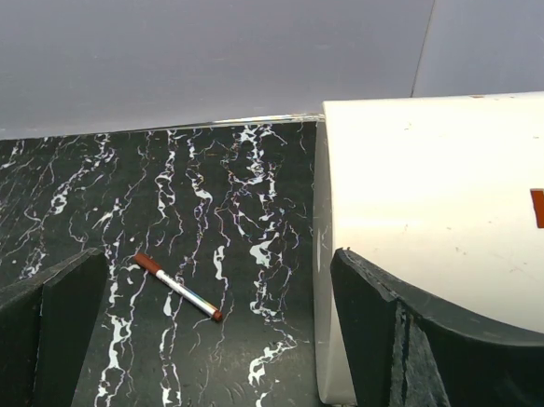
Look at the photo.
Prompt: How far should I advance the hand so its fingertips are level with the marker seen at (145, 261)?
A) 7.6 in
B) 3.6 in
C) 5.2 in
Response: A) 7.6 in

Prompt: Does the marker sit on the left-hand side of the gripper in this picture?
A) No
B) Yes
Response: B) Yes

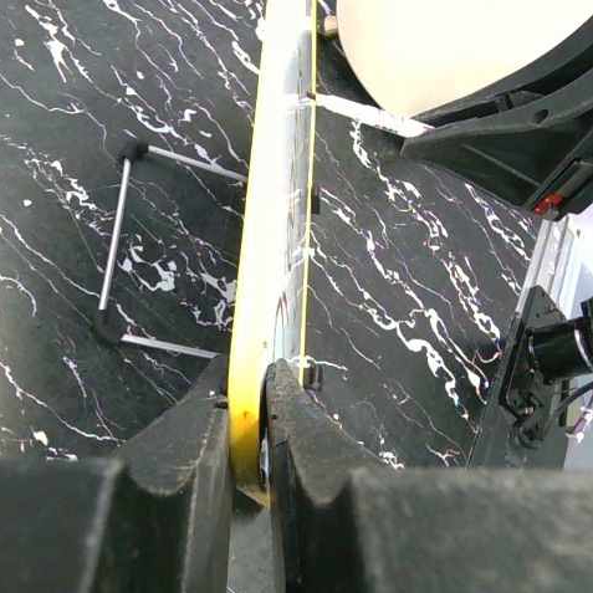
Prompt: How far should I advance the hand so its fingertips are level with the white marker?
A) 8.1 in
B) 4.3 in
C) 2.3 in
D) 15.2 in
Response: A) 8.1 in

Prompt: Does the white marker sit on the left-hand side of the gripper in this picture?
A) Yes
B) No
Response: B) No

